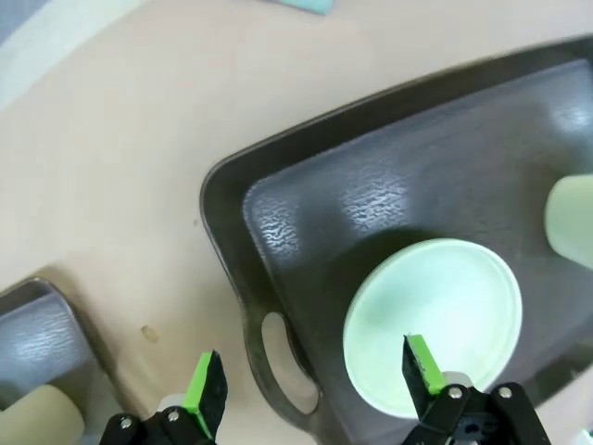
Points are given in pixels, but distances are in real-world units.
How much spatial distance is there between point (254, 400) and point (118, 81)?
0.255 metres

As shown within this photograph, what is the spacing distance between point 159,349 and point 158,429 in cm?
14.7

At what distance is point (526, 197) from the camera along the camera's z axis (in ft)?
0.752

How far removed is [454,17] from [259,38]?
15.8 cm

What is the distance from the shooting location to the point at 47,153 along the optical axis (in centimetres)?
19.4

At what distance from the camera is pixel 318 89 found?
0.680 ft

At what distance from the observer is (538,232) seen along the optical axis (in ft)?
0.762

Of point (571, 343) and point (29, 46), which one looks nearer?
point (29, 46)

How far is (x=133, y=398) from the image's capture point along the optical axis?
22.6 cm

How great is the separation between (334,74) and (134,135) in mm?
139

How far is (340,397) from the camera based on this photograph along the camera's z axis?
0.773ft

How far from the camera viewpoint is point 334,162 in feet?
0.689

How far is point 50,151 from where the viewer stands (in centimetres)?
19.4

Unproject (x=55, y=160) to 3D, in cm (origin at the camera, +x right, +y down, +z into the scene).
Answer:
(-16.9, -4.9, 19.6)

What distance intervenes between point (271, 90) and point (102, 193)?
13.3cm

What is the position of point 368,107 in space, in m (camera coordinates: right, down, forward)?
(0.048, -0.076, 0.196)

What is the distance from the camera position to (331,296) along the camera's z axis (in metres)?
0.225

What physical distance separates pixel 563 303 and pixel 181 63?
0.391 m

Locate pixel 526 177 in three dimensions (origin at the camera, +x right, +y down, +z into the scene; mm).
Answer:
(194, -43, 228)
